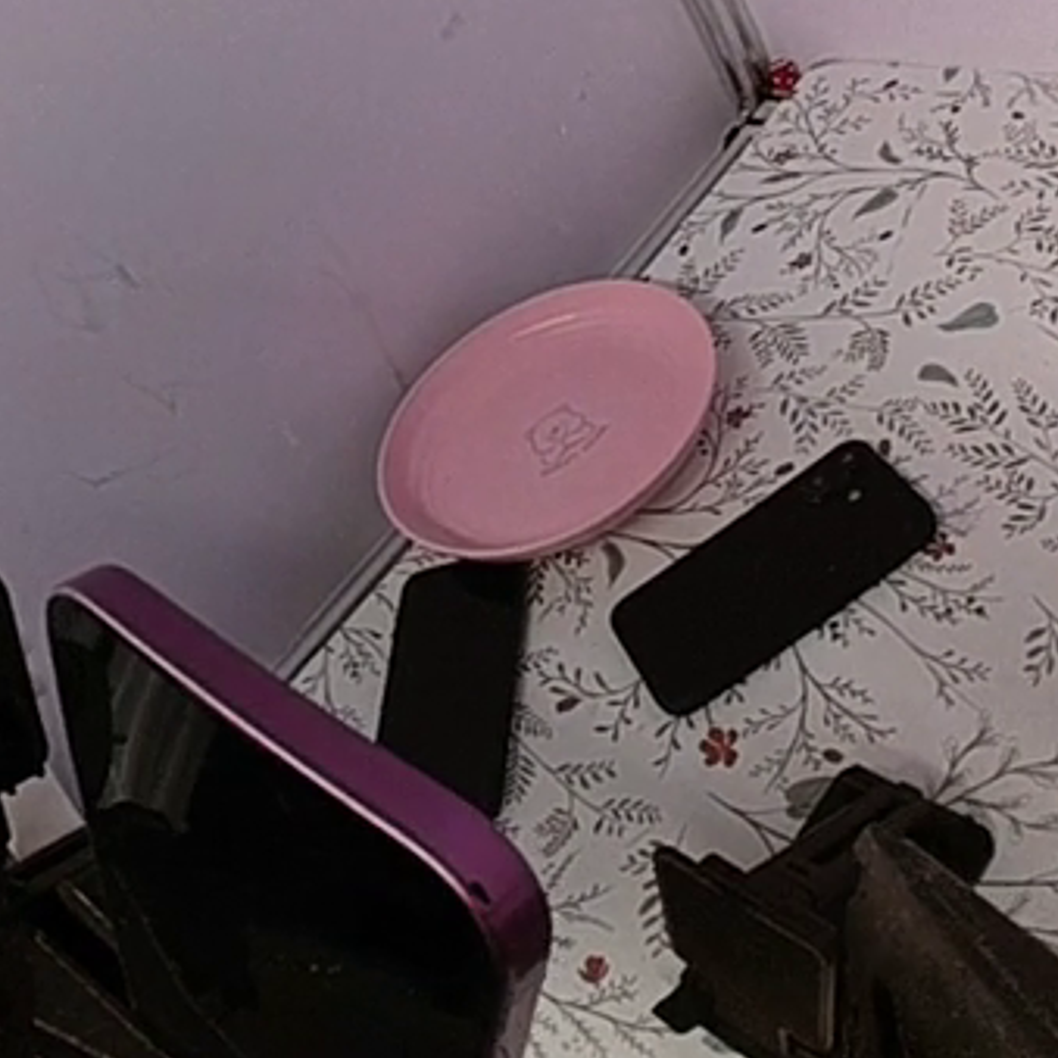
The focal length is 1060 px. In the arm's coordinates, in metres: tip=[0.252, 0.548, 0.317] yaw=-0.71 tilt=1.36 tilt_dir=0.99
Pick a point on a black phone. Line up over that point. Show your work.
Black phone: pixel (837, 525)
Spot straight below the gripper: (436, 920)
Offset right in the image ≈ 0.037 m
Offset up in the image ≈ 0.262 m
Image right, in the arm's axes = (cos(yaw), sin(yaw)) = (cos(-0.71), sin(-0.71)) = (0.758, -0.652)
Image up, in the arm's axes = (-sin(yaw), cos(yaw)) = (0.652, 0.758)
Move = offset right × image right + offset up × image up = 0.037 × (0.758, -0.652) + 0.262 × (0.652, 0.758) = (0.199, 0.174) m
Target = tip + move = (0.252, 0.548) + (0.199, 0.174) = (0.451, 0.722) m
Length of the move = √(0.199² + 0.174²) = 0.264 m
Lined up to begin with (within 0.02 m)? 0.264 ≥ 0.02, so no
